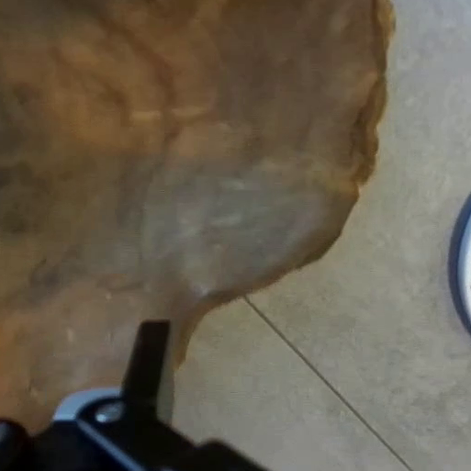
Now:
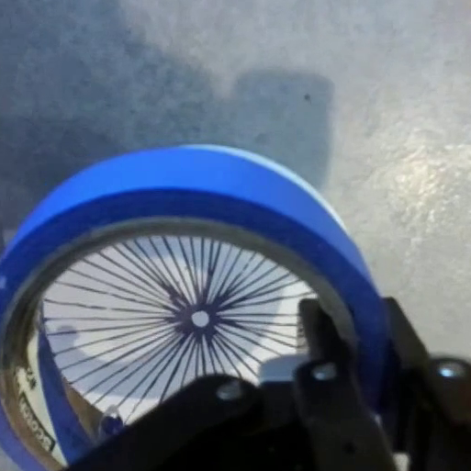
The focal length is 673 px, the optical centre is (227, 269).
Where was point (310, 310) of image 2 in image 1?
moved
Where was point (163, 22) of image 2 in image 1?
out of view
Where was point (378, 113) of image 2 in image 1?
out of view
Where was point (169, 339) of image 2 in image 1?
out of view
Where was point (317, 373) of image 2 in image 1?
on the gripper
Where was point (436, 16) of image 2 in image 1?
out of view
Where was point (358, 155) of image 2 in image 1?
out of view
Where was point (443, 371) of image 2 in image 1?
on the gripper
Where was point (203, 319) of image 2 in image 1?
out of view
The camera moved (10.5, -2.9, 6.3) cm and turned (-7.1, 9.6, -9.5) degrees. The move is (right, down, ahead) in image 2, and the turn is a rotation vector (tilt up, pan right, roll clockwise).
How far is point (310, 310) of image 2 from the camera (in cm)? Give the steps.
In image 1: it moved, so can't triangulate
Estimated depth ≈ 16.0 cm
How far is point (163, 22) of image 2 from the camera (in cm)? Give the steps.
In image 1: out of view, so can't triangulate
Estimated depth ≈ 17.8 cm
